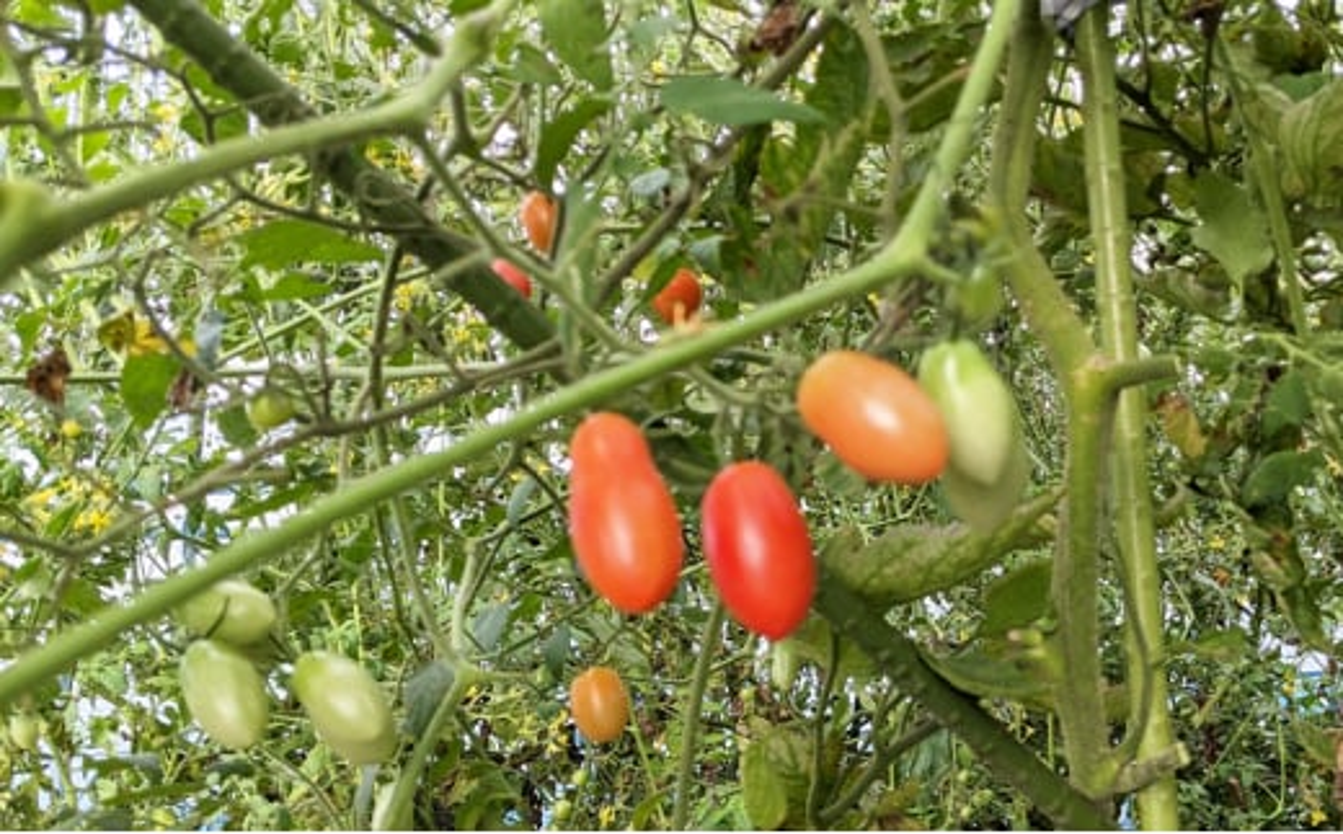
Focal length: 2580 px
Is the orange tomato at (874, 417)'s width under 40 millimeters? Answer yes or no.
Yes.
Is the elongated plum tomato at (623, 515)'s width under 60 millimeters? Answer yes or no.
Yes.
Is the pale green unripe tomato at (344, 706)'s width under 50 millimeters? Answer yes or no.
Yes.
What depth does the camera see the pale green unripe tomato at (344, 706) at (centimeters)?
The pale green unripe tomato at (344, 706) sits about 78.1 centimeters away.
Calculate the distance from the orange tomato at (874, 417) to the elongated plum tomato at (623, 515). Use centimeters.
My estimate is 6.9 centimeters.
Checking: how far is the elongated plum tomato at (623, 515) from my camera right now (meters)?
Close to 0.608 meters.
